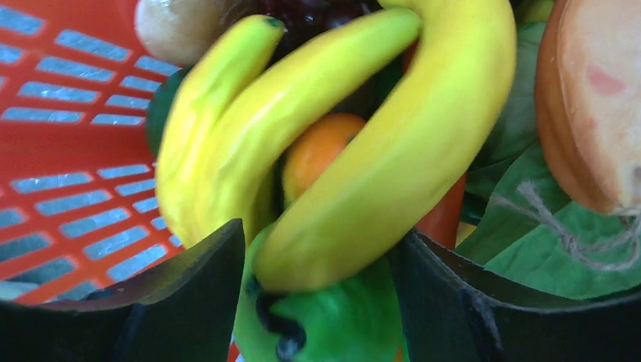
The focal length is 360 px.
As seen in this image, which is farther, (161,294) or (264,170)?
(264,170)

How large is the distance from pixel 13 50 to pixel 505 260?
210 millimetres

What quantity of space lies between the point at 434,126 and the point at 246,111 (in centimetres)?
7.5

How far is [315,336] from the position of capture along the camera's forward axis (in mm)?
127

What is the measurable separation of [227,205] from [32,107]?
0.109m

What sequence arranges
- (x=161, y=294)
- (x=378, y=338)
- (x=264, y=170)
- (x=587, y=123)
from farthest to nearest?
(x=264, y=170) → (x=378, y=338) → (x=587, y=123) → (x=161, y=294)

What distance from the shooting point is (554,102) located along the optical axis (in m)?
0.124

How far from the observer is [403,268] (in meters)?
0.124

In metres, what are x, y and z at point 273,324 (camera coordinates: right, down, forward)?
(-0.017, 0.053, 0.132)

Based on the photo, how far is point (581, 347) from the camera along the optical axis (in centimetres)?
4.4

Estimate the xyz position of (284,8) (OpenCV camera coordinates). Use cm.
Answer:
(-2.0, -9.4, 19.9)

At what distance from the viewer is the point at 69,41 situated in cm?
16.3

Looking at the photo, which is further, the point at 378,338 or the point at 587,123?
the point at 378,338

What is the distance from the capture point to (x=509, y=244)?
0.439 ft

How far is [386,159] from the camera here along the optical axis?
0.370ft

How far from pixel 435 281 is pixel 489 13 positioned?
0.305 ft

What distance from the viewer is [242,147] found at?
0.155 metres

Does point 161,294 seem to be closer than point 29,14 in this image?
Yes

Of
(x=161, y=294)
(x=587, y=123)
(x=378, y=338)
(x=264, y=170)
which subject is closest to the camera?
(x=161, y=294)

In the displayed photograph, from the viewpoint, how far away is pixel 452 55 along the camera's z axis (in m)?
0.118

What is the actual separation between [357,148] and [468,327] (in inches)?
2.54

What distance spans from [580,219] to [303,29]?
0.160 m

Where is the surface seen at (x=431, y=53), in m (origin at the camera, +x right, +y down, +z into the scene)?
(0.038, -0.043, 0.123)
